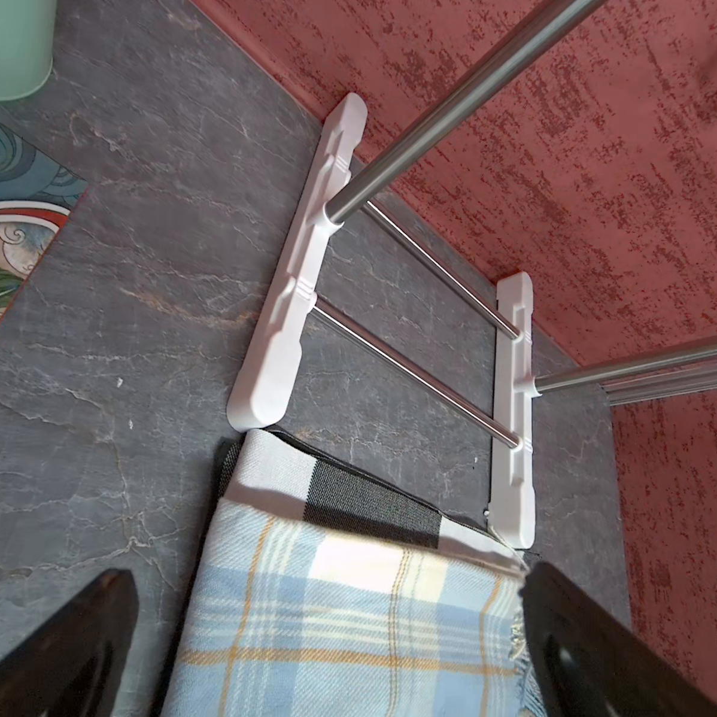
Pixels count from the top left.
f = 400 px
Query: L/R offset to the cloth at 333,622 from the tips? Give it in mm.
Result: right: 5
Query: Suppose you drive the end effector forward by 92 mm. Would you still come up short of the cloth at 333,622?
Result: Yes
